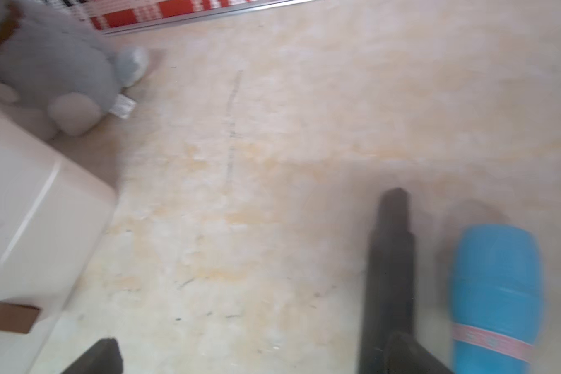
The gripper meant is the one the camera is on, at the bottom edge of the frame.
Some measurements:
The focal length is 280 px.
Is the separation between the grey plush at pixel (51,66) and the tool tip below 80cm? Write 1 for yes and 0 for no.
1

